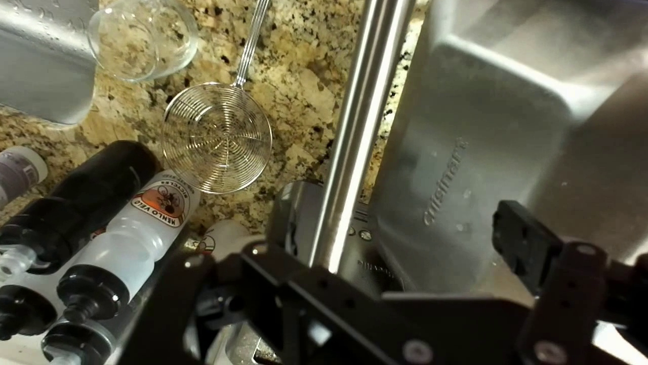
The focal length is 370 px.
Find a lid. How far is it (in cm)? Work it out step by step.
Location: (93, 292)
Edge pixels: (89, 265), (96, 319)
Span in pixels = √((96 − 89)² + (319 − 265)²) = 54 px
Real span ≈ 5.8 cm
Distance = focal length × real span / span in pixels = 370 × 5.8 / 54 = 39.7 cm
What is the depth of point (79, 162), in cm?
56.5
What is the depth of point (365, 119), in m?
0.164
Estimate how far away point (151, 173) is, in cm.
52.5
